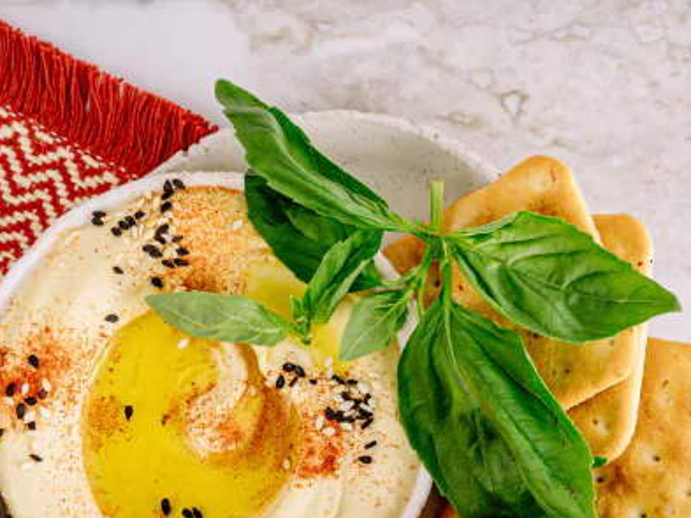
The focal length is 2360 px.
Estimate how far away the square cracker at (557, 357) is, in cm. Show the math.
Opposite edges: (452, 203), (631, 373)
True size ≈ 6.0 cm
Size in pixels = √((631 - 452)² + (373 - 203)²) = 247 px
Distance = focal length · true size / size in pixels = 2360 · 6.0 / 247 = 57.3 cm
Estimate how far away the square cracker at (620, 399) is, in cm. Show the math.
Opposite edges: (629, 215), (597, 461)
True size ≈ 6.0 cm
Size in pixels = √((629 - 597)² + (461 - 215)²) = 248 px
Distance = focal length · true size / size in pixels = 2360 · 6.0 / 248 = 57.1 cm
